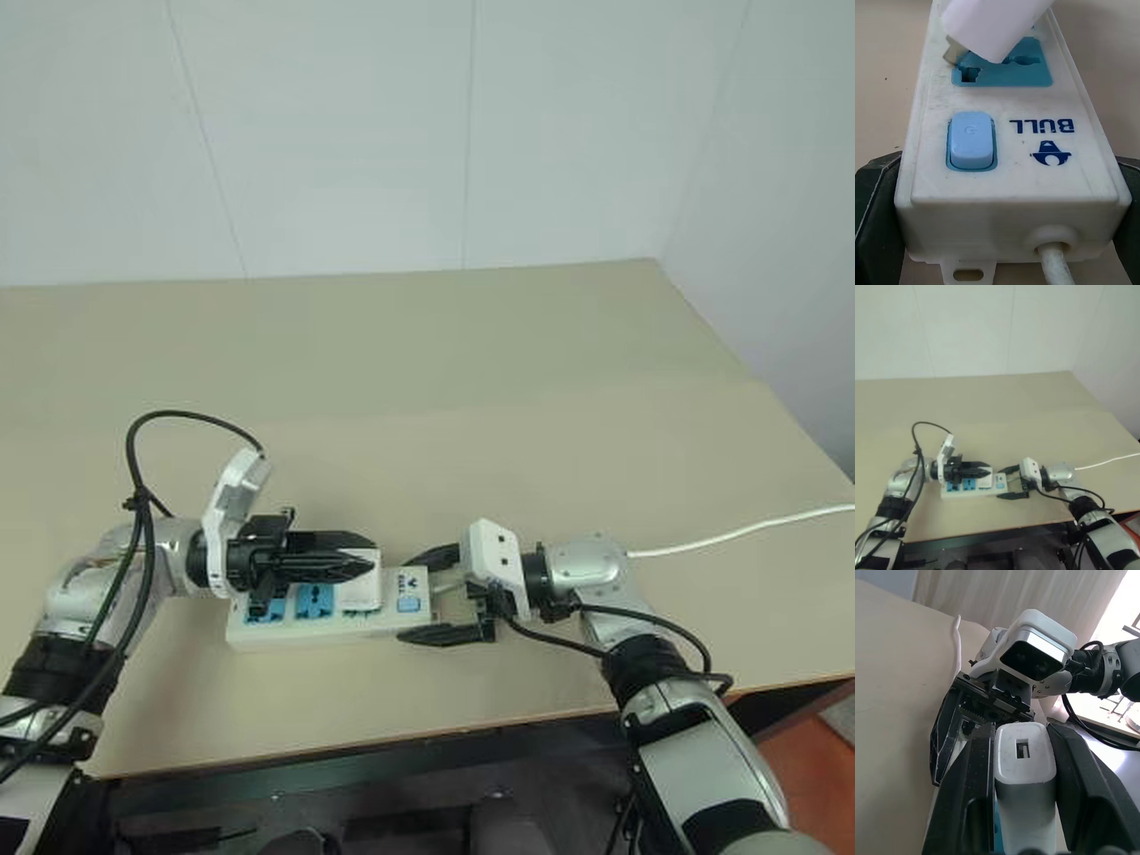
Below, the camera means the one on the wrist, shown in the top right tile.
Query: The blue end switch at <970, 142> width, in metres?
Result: 0.012 metres
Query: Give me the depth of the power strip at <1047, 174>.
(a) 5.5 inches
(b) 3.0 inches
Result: (b)
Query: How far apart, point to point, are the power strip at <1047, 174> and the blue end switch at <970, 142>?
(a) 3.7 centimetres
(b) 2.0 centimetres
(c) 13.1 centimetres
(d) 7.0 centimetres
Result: (b)
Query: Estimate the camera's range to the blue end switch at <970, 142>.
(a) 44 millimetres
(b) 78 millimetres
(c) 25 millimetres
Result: (b)
